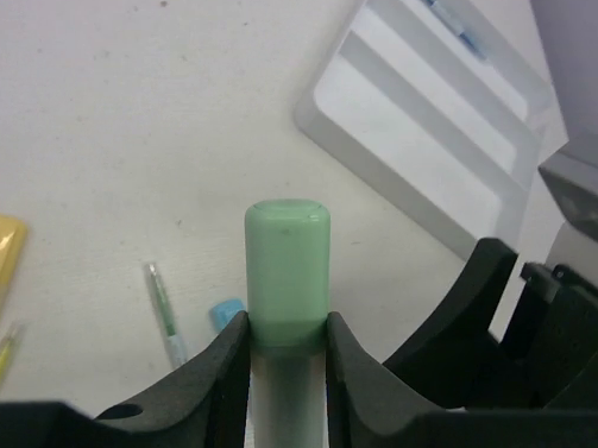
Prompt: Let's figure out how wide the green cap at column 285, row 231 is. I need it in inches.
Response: 0.9

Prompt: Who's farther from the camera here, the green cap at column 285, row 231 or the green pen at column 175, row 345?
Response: green pen

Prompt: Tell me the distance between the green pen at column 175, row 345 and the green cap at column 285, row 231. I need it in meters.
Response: 0.224

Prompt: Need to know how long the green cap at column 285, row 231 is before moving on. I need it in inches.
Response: 1.7

